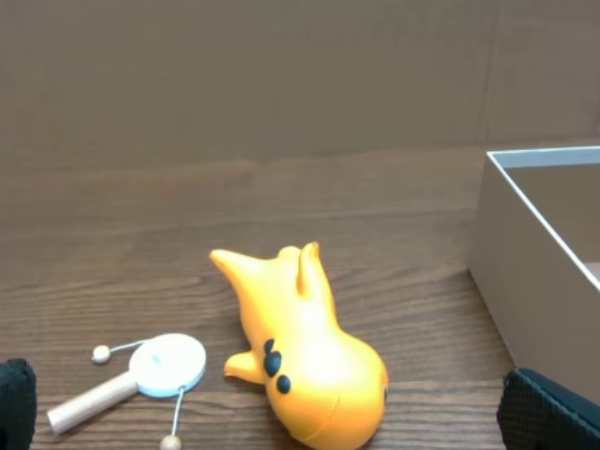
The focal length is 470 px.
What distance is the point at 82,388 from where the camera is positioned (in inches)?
12.03

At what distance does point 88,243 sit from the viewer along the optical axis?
45.7cm

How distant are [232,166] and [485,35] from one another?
0.332 m

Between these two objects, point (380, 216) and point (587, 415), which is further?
point (380, 216)

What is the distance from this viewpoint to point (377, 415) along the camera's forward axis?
0.240 metres

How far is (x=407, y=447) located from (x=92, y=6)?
52.5 centimetres

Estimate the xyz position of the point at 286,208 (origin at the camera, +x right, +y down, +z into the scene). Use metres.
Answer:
(-0.015, -0.017, 0.497)

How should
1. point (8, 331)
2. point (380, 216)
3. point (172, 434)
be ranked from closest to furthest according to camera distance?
1. point (172, 434)
2. point (8, 331)
3. point (380, 216)

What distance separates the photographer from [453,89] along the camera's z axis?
0.572 metres

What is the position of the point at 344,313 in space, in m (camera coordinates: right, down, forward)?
(0.033, 0.066, 0.357)

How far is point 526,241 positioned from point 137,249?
328 millimetres

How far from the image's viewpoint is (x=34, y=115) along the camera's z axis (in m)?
0.570

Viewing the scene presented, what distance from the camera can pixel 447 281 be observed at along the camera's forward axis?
1.255 feet

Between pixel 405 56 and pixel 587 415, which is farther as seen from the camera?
pixel 405 56

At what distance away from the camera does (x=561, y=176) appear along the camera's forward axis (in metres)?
0.348

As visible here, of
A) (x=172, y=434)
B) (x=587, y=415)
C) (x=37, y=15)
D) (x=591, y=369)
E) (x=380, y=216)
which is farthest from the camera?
(x=37, y=15)

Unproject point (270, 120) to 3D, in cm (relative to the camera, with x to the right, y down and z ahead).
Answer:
(-3.8, -13.0, 58.3)

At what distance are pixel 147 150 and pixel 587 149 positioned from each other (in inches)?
18.78

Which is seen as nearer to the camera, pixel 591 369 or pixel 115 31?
pixel 591 369

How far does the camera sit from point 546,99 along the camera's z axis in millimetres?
584

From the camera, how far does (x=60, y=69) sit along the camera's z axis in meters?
0.540

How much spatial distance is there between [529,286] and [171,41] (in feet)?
1.466

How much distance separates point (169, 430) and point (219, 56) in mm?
412
